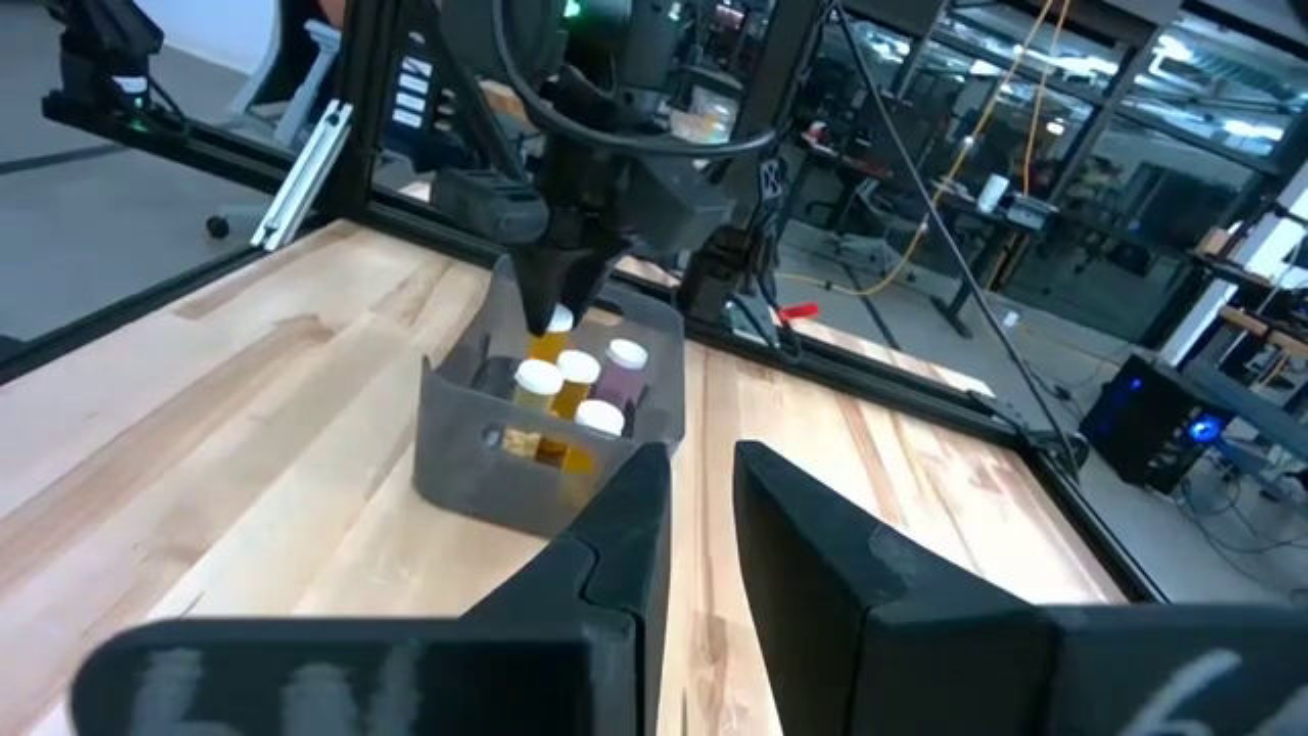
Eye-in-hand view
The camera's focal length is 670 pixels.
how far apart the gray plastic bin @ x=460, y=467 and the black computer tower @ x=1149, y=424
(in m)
~3.697 meters
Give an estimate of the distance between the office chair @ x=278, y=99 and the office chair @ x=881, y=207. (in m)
~3.808 meters
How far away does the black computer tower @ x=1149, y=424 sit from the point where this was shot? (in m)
~3.103 meters
